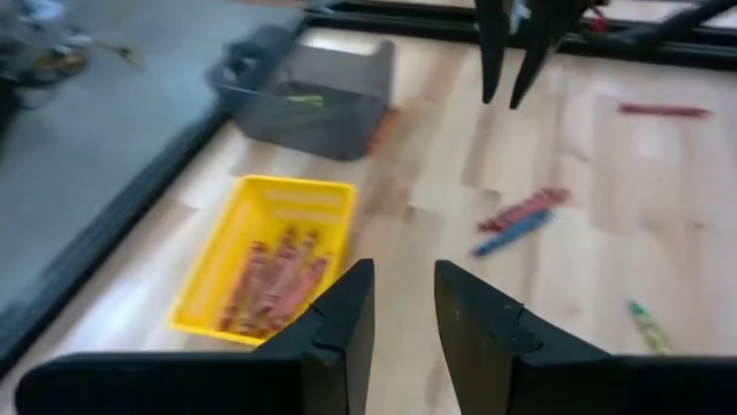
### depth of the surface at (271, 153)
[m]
Approximately 0.455 m.

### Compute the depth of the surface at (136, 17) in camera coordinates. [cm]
Approximately 260.8 cm.

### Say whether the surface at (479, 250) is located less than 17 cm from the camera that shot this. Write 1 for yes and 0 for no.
0

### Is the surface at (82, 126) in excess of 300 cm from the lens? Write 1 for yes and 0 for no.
0

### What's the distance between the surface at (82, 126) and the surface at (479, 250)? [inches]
It's about 90.2 in.

